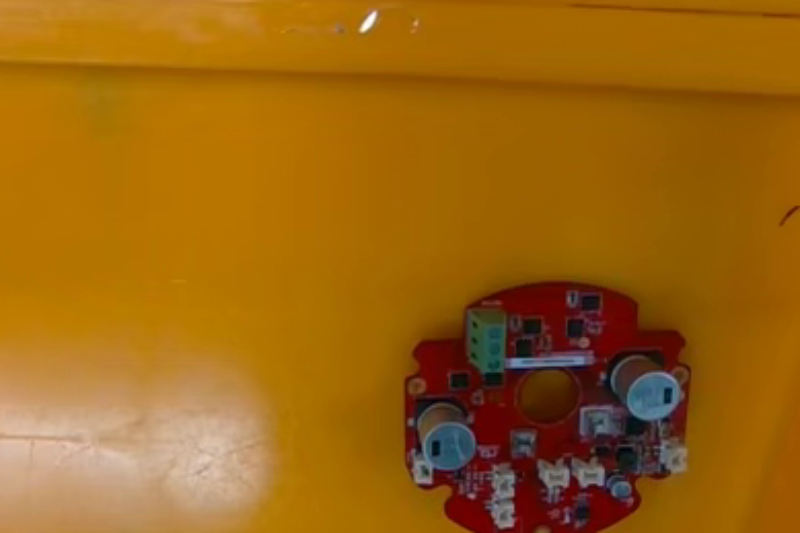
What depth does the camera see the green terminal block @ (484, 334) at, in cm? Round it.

24 cm

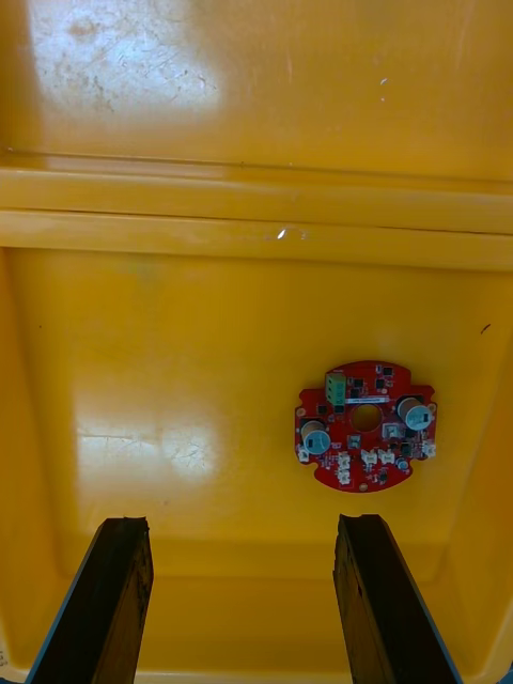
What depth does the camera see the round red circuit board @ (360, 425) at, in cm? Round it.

27 cm

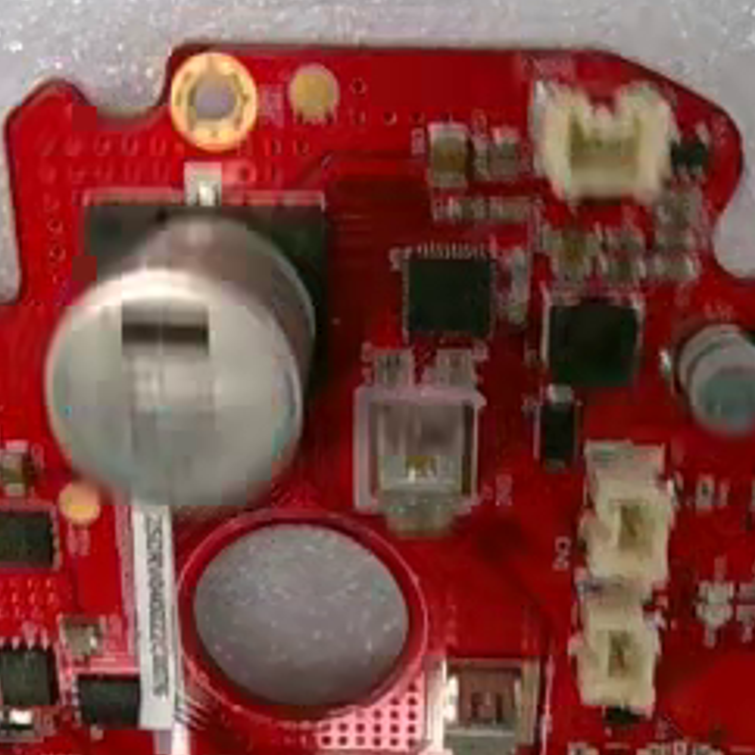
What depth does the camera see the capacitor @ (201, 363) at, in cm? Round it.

8 cm

